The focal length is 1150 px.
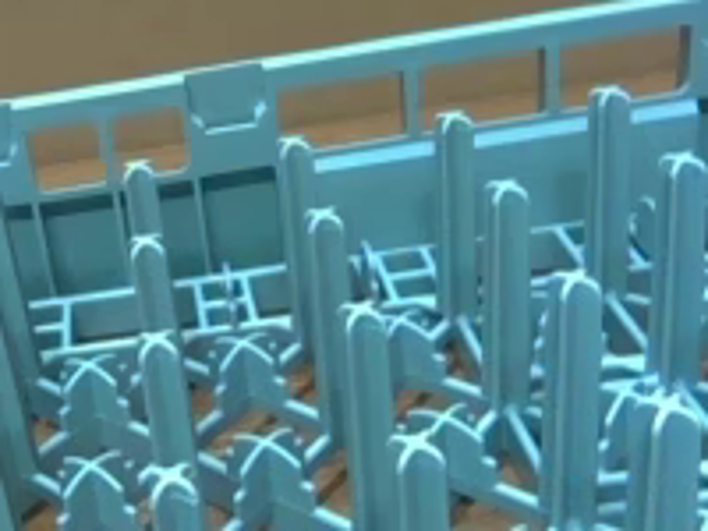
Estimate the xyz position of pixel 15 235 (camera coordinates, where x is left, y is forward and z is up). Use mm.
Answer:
(132, 438, 11)

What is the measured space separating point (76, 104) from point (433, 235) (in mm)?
150

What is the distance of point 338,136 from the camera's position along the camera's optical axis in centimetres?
63.0

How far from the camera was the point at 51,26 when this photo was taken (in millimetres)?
583

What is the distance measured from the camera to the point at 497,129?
1.503 feet

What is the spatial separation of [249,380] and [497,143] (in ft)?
0.438

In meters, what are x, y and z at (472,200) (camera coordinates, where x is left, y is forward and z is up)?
(-0.041, 0.444, 0.025)

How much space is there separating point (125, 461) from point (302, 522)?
64 mm

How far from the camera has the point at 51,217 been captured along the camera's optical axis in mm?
438

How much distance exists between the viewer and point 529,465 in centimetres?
38.5

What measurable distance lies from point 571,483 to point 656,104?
0.580ft

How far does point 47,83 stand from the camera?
1.961 ft

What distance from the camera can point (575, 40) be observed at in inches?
17.55

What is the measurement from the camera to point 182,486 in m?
0.243

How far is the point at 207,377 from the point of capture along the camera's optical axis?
42.0 cm

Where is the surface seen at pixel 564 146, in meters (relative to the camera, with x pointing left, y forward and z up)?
(-0.076, 0.463, 0.045)
